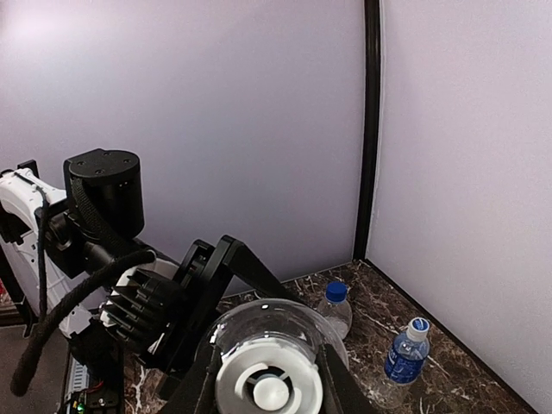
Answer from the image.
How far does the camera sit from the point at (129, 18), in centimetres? Roughly 46.4 centimetres from the viewpoint.
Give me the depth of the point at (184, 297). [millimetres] Depth: 183 millimetres.
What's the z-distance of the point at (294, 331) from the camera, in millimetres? 92 millimetres, roughly.
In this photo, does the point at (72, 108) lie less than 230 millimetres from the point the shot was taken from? No
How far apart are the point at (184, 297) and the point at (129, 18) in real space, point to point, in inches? It's about 22.3 inches.
